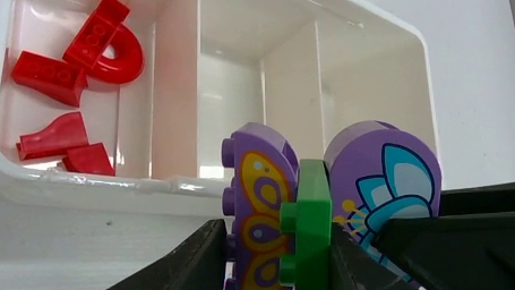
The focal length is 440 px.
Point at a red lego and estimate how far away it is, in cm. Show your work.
Pixel: (56, 79)
Endpoints: (43, 93), (57, 60)
Size in the image = √((57 - 43)² + (93 - 60)²) = 36 px
Actual size ≈ 1.9 cm
Distance = focal length · actual size / size in the image = 440 · 1.9 / 36 = 23.2 cm
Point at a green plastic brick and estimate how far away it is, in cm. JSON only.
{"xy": [305, 219], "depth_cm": 12.2}
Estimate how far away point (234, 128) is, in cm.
31.5
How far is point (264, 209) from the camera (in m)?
0.135
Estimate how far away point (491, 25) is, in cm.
65.6
